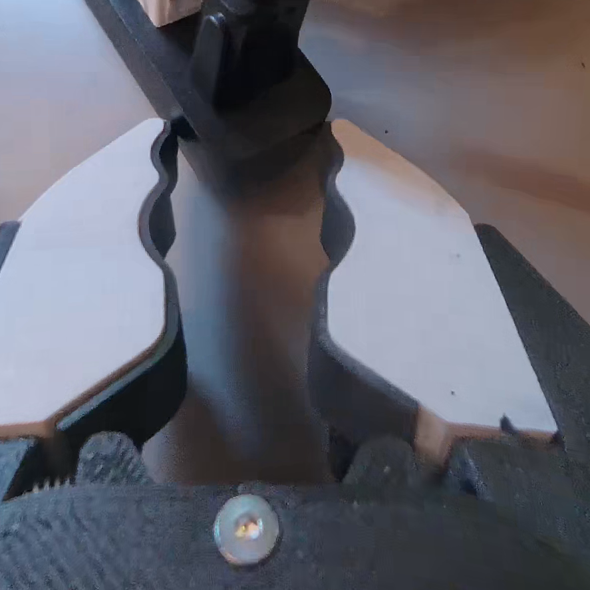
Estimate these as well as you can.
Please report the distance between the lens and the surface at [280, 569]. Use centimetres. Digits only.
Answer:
5.5
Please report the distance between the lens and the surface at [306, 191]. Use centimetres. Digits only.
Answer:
15.5
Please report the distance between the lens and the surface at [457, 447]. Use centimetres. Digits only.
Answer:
7.0
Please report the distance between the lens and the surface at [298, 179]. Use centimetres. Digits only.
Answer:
15.5
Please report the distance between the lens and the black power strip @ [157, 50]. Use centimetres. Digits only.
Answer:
12.3
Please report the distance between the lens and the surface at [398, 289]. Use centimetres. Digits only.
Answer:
8.5
